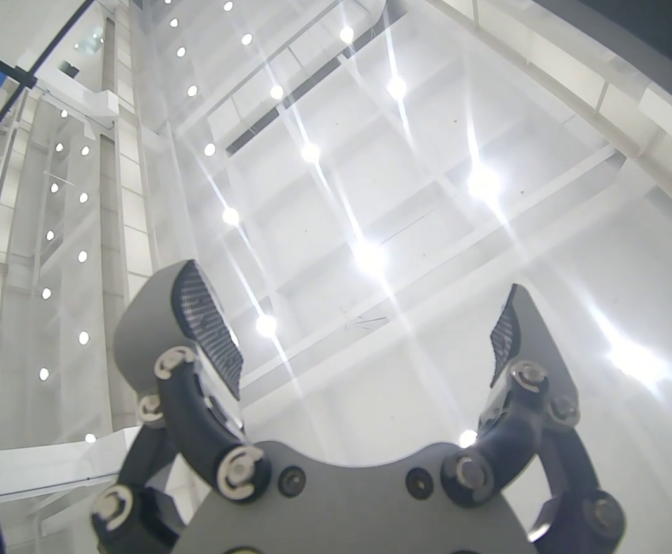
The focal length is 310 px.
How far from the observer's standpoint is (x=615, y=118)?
4349 millimetres

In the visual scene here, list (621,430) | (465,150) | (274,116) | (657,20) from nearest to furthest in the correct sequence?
(657,20) < (621,430) < (465,150) < (274,116)

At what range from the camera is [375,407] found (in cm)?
607.3

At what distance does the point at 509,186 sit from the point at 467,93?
2.39 m

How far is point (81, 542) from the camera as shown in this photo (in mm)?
6108

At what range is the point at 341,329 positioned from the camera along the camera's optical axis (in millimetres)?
6680

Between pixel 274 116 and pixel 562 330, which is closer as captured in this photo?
pixel 562 330

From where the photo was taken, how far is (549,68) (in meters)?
4.88

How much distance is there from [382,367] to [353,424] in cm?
129.9

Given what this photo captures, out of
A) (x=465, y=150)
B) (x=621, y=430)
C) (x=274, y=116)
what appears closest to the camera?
(x=621, y=430)

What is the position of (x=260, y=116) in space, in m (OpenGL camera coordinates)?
(-2.144, 4.566, -8.489)

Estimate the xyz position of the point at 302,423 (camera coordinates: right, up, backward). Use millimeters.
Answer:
(-720, -3160, -6584)

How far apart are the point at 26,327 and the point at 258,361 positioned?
690.6cm

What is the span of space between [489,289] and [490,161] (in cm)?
268.2

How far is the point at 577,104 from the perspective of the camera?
15.687 feet

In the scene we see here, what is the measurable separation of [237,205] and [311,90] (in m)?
3.70

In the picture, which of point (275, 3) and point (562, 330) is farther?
point (275, 3)

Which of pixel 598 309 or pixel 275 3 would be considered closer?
pixel 598 309

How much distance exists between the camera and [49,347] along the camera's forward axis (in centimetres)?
810.3

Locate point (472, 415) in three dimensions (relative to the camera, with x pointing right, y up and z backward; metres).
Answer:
(2.499, -2.551, -5.421)

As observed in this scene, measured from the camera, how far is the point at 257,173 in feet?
26.90

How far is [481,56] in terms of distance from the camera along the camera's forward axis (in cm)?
625.0

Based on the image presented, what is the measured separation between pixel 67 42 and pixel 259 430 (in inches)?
509.09
